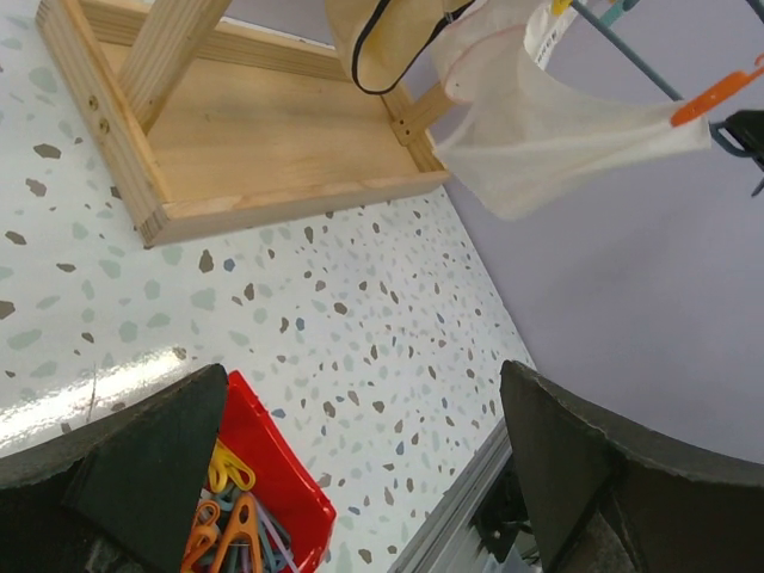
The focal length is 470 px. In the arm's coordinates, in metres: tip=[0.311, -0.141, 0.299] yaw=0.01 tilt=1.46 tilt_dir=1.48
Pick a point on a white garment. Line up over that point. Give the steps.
White garment: at (534, 137)
Where the gripper would land: (87, 489)
Offset right in the picture ≈ 0.210 m
Offset up in the picture ≈ 0.300 m
Picture right, in the arm's axes = (cos(yaw), sin(yaw)) = (cos(0.01), sin(0.01)) = (1.000, 0.010)
Picture up, in the arm's axes = (-sin(yaw), cos(yaw)) = (-0.010, 1.000)
Move = offset right × picture right + offset up × picture up = 0.210 × (1.000, 0.010) + 0.300 × (-0.010, 1.000) = (0.207, 0.302) m
Goal = tip + move = (0.311, -0.141) + (0.207, 0.302) = (0.518, 0.161) m
Distance to move = √(0.207² + 0.302²) = 0.366 m
Already lined up (within 0.02 m)? 0.366 ≥ 0.02, so no
